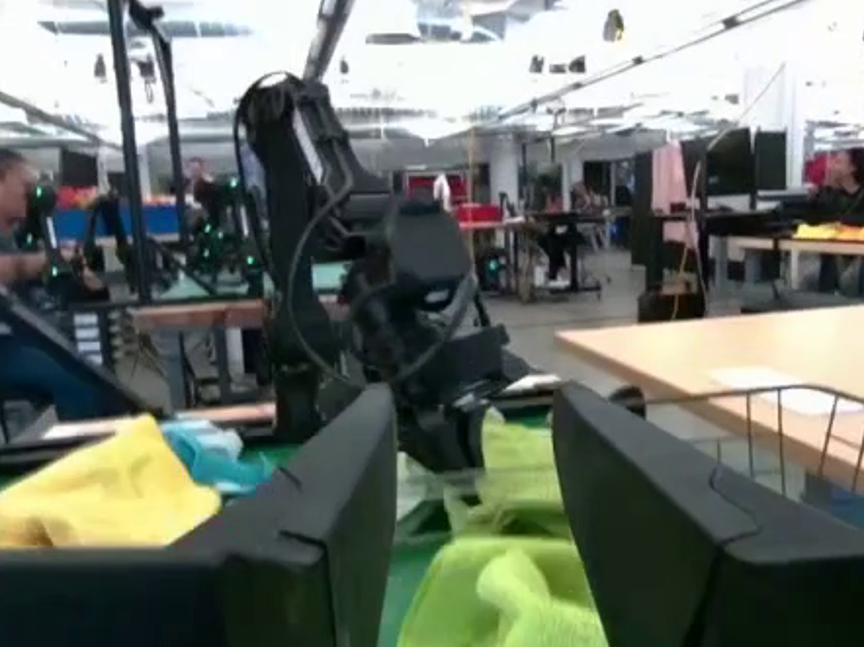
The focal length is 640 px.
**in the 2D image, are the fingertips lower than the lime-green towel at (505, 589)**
no

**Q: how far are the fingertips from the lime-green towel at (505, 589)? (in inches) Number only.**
8.7

